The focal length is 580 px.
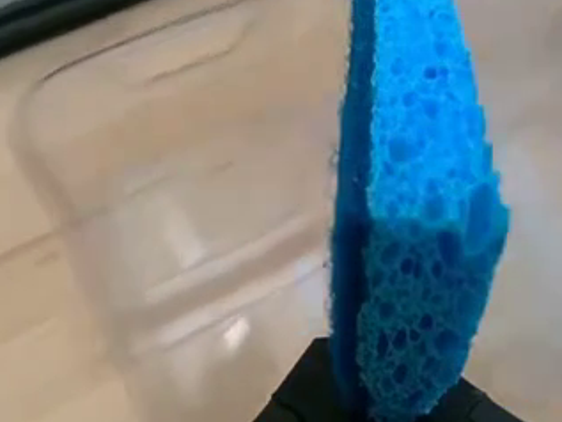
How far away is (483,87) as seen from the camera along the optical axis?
0.391 m

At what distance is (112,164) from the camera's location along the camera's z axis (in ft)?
1.164

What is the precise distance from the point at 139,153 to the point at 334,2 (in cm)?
16.8

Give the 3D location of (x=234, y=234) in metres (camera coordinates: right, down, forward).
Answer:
(-0.028, 0.015, 0.348)

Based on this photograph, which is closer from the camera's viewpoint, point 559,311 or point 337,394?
point 337,394

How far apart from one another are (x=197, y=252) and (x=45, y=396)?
0.115 m

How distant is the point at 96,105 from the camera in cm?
36.4

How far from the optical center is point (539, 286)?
355 mm

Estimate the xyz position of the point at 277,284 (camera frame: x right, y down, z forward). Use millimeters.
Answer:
(-2, 44, 342)

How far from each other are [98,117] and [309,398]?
32.1 centimetres

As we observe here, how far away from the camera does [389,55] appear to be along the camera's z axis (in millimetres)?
71

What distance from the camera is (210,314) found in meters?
0.333

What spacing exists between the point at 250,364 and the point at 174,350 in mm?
44

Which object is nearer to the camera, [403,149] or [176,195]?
[403,149]

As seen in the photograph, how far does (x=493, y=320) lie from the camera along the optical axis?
34.6 cm

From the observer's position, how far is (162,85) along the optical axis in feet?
1.218

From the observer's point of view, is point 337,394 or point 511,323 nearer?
point 337,394

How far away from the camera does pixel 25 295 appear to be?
1.073ft

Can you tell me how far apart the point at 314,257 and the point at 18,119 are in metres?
0.199

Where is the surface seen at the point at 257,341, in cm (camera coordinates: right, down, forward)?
(-1.3, 7.6, 33.1)

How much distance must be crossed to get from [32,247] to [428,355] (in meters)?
0.316
